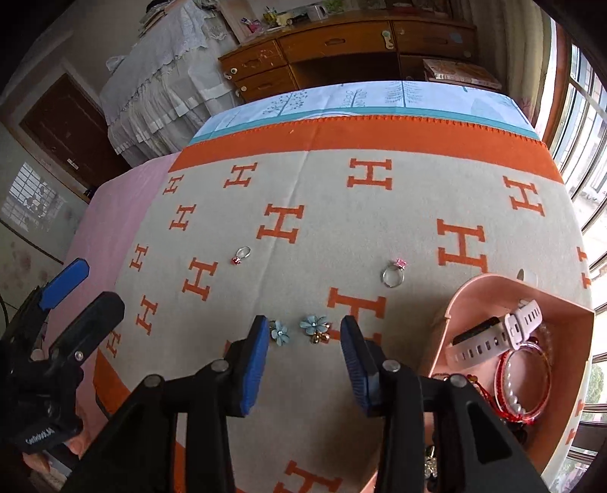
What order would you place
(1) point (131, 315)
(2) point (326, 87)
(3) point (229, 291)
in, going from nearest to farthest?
(3) point (229, 291) < (1) point (131, 315) < (2) point (326, 87)

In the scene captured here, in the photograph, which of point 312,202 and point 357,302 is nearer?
point 357,302

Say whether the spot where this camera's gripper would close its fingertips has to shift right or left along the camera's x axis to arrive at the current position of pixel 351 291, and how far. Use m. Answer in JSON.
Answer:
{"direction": "right", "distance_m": 0.036}

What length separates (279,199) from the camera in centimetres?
24.9

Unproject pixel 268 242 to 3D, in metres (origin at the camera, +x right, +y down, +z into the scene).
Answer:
(-0.036, -0.018, 0.229)

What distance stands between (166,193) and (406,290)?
16.37 inches

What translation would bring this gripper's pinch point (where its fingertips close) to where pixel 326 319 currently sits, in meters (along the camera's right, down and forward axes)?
(0.017, 0.009, 0.048)

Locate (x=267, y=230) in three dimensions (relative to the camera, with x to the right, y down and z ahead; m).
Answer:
(-0.038, -0.031, 0.235)

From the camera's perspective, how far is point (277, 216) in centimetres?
23.9

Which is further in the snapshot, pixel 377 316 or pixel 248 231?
pixel 248 231

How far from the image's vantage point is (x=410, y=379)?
67mm

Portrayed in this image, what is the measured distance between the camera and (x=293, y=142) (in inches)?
11.35

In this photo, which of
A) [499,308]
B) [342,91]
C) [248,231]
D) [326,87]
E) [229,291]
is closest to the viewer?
[499,308]

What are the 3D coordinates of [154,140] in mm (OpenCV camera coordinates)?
(-1115, -901, 1284)

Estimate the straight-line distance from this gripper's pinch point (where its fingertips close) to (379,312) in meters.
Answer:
0.067

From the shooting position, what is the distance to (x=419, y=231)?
0.180 m

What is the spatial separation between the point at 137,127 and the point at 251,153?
1703 millimetres

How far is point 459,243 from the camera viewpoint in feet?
0.533

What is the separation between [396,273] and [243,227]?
166 mm

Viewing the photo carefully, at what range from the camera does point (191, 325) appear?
0.723 feet

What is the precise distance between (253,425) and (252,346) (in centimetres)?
12.5

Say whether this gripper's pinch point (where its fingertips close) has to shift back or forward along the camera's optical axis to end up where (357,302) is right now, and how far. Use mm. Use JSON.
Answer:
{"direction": "forward", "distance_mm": 46}

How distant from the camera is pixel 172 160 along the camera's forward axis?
71.9 centimetres

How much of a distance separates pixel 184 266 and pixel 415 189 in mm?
272

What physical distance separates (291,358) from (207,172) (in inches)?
12.26

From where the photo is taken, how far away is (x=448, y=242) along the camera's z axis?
0.167m

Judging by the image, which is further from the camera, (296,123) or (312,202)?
(296,123)
